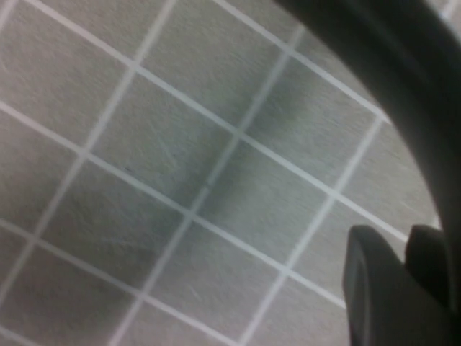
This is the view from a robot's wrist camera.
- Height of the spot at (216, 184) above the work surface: 0.0 cm
